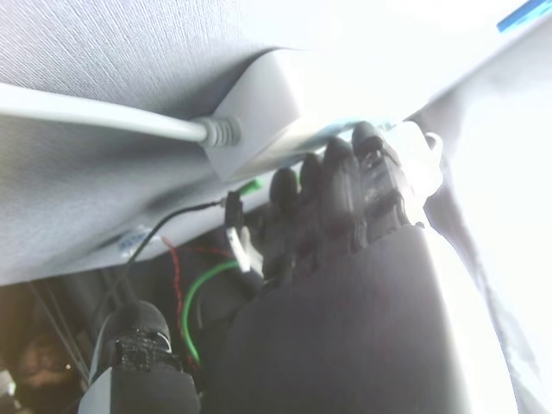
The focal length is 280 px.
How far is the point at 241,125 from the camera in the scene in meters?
0.125

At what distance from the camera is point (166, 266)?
25.84 inches

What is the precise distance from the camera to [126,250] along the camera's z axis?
0.928ft
